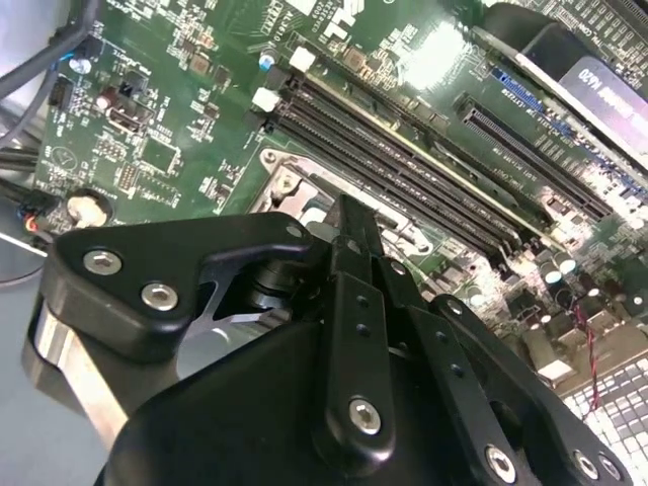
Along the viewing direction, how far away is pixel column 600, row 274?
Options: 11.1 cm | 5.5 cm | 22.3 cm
22.3 cm
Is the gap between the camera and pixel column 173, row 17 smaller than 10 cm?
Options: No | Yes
No
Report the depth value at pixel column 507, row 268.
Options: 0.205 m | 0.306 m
0.205 m
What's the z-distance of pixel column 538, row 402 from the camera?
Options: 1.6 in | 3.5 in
3.5 in
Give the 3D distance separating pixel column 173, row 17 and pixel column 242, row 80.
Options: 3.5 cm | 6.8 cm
3.5 cm
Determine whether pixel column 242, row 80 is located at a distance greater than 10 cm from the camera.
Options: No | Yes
Yes
